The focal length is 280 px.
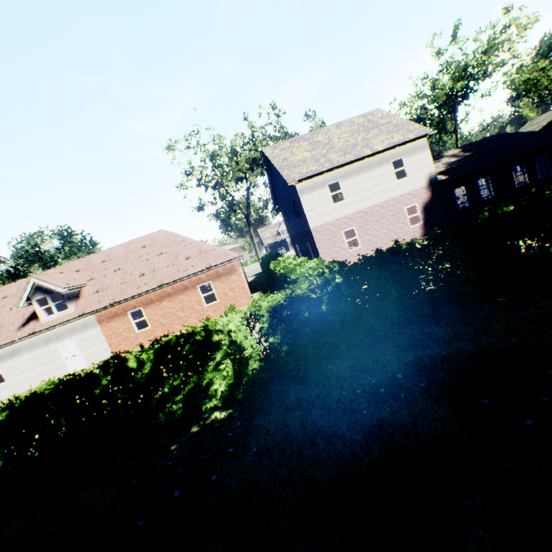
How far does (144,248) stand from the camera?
72.7 ft

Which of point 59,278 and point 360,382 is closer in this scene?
point 360,382

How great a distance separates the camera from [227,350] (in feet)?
22.4

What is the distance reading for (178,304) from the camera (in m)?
19.2

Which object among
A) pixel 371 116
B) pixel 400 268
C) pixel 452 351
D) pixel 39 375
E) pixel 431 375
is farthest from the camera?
pixel 371 116

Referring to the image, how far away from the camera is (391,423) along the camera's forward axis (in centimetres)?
466

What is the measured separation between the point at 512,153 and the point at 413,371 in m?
22.1

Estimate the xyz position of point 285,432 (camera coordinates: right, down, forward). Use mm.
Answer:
(195, 3075, 5422)

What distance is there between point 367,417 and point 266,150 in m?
22.9

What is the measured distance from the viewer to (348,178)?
64.7 feet

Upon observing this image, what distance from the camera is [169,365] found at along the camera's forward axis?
6438mm

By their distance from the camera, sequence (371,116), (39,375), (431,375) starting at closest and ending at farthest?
1. (431,375)
2. (39,375)
3. (371,116)

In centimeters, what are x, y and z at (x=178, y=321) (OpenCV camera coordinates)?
(-687, 318, 1936)

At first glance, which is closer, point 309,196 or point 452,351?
point 452,351

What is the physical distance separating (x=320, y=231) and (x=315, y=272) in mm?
11370

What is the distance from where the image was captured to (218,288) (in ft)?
63.8

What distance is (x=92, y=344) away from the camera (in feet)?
62.0

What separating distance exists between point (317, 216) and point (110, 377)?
1646cm

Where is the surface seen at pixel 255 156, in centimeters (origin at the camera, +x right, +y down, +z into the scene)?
(-232, -1366, 3156)

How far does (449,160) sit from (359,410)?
80.7 feet

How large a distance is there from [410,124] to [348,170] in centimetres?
673

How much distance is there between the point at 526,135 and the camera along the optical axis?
2222 cm

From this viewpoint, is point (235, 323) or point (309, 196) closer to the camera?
point (235, 323)
